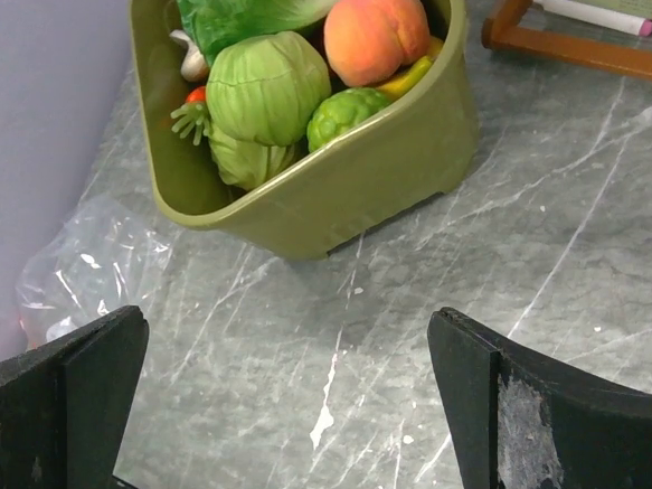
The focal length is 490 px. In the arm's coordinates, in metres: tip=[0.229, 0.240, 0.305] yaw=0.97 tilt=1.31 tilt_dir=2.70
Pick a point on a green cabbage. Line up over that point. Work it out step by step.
Green cabbage: pixel (251, 161)
Spot straight below the gripper: (484, 408)
Error right in the image ≈ -0.161 m
Error up in the image ≈ 0.222 m
Image right, in the arm's axes = (cos(yaw), sin(yaw)) = (cos(0.97), sin(0.97)) = (0.565, 0.825)
Image up, in the arm's axes = (-sin(yaw), cos(yaw)) = (-0.825, 0.565)
Move = error right × image right + error up × image up = -0.161 × (0.565, 0.825) + 0.222 × (-0.825, 0.565) = (-0.274, -0.007) m
Target = tip + move = (0.229, 0.240) + (-0.274, -0.007) = (-0.045, 0.233) m
Distance to move = √((-0.274)² + (-0.007)²) = 0.274 m
Lined up before the move (within 0.02 m)? 0.274 ≥ 0.02, so no
